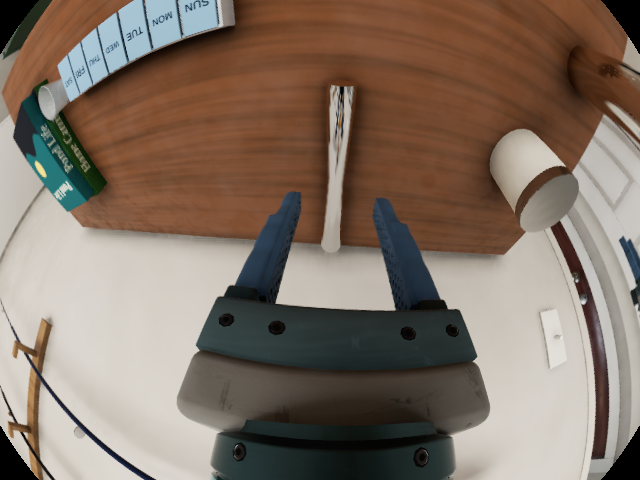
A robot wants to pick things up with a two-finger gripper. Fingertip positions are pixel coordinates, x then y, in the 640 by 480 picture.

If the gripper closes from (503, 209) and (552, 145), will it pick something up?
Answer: Yes

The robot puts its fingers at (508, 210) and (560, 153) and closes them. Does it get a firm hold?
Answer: Yes

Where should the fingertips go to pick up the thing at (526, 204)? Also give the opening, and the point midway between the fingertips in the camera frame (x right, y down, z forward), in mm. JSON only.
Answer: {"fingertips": [[508, 209], [563, 158]], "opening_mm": 90, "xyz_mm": [222, -56, 146]}

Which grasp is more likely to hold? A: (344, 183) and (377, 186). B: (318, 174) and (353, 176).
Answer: B

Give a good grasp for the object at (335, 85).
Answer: [[317, 180], [354, 182]]

